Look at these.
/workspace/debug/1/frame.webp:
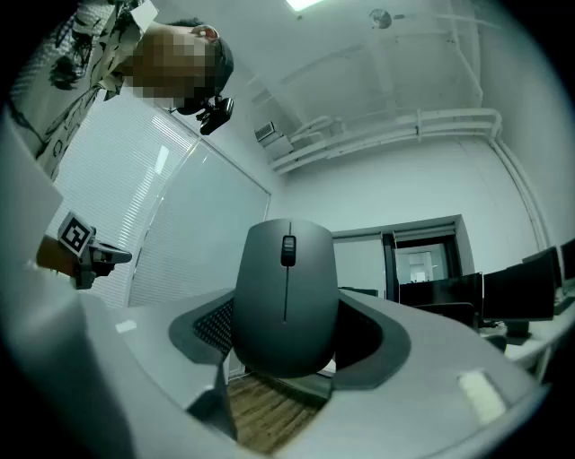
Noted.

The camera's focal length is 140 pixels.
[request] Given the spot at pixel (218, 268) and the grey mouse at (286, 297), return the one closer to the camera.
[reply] The grey mouse at (286, 297)
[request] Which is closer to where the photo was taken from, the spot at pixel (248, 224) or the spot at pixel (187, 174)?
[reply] The spot at pixel (187, 174)
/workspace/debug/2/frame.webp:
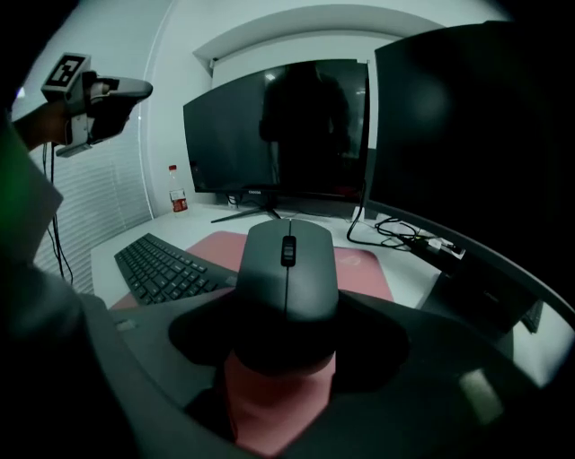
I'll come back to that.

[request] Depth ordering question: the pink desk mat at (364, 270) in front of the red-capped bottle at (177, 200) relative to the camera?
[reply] Yep
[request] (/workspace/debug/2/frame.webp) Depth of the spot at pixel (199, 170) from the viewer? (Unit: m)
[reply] 0.448 metres
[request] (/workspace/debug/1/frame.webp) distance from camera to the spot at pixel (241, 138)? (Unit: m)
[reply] 1.543 metres
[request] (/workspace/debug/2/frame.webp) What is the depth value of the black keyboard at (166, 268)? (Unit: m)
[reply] 0.195 metres
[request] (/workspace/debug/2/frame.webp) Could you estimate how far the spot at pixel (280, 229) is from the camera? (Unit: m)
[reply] 0.110 metres
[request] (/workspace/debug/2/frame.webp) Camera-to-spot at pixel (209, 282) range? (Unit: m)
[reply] 0.179 metres
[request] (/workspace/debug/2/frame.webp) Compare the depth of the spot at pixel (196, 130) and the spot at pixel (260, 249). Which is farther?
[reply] The spot at pixel (196, 130)
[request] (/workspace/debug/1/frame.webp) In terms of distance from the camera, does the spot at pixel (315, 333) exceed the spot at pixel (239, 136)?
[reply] Nope
